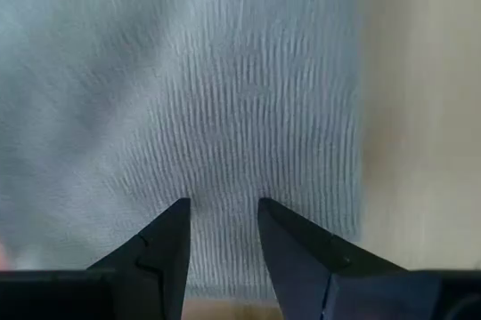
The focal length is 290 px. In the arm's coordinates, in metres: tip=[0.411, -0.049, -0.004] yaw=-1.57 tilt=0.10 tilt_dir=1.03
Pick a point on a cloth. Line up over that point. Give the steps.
Cloth: pixel (126, 105)
Spot straight below the gripper: (229, 208)
Gap right in the image: about -0.038 m
Gap up in the image: about 0.040 m
Image right, in the arm's axes = (cos(yaw), sin(yaw)) = (cos(-1.57), sin(-1.57)) = (0.001, -1.000)
Image up, in the arm's axes = (-sin(yaw), cos(yaw)) = (1.000, 0.001)
Move = gap right * image right + gap up * image up = -0.038 * (0.001, -1.000) + 0.040 * (1.000, 0.001) = (0.040, 0.038) m
Goal = tip + move = (0.411, -0.049) + (0.040, 0.038) = (0.451, -0.011) m
Distance to move = sqrt(0.040^2 + 0.038^2) = 0.055 m
Lined up to begin with (within 0.02 m)? 0.055 >= 0.02, so no
